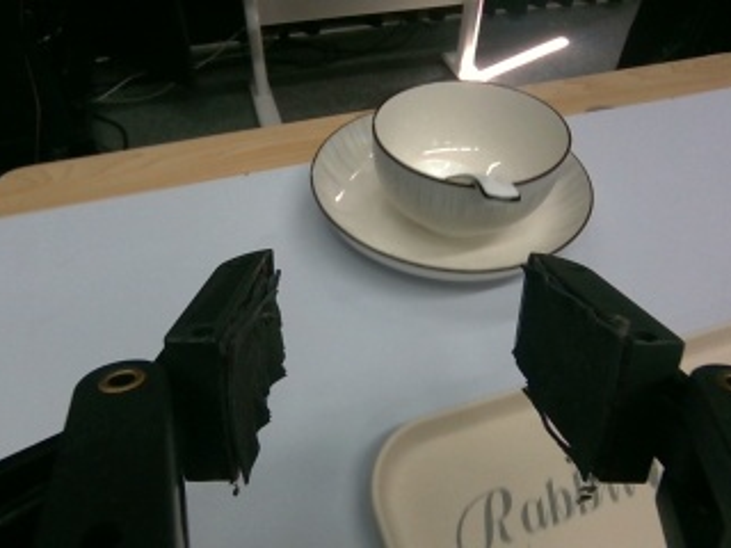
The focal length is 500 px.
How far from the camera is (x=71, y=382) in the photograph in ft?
0.826

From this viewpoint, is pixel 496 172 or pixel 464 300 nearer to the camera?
pixel 464 300

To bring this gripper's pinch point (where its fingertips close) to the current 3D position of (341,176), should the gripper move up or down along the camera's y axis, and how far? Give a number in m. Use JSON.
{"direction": "up", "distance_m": 0.075}

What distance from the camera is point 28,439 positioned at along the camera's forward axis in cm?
23.1

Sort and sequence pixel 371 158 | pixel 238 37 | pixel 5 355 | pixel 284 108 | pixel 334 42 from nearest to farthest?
1. pixel 5 355
2. pixel 371 158
3. pixel 284 108
4. pixel 238 37
5. pixel 334 42

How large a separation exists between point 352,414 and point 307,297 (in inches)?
3.13

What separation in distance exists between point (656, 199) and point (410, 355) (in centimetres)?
23.0

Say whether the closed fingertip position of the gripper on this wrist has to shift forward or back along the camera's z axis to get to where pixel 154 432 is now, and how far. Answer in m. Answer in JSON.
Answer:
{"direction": "back", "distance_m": 0.055}

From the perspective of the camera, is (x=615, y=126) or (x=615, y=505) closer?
(x=615, y=505)

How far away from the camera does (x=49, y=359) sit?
0.856ft

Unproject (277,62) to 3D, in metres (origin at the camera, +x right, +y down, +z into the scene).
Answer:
(-0.339, -0.815, 1.901)

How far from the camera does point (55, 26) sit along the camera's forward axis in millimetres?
1394

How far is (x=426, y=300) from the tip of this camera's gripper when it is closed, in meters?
0.183

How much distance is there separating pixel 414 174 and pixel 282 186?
13.9 cm

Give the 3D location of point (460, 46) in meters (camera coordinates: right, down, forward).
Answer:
(0.337, -0.809, 1.767)

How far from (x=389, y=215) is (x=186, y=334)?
0.875 feet

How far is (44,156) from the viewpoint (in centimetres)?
132.2

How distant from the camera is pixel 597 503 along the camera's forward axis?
0.698ft

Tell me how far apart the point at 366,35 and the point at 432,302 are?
6.760 ft

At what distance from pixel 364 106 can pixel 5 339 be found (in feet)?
5.102

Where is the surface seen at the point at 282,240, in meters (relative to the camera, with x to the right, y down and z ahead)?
(-0.055, -0.022, 0.327)

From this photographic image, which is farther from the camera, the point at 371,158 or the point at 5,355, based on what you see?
the point at 371,158

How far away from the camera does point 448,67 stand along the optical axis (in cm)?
188.6

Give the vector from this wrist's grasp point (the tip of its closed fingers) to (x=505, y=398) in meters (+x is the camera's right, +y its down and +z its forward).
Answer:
(0.059, 0.051, 0.122)

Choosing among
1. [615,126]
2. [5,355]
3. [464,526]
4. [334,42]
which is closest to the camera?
[464,526]

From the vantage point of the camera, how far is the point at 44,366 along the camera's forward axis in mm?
258

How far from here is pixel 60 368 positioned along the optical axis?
0.257 m
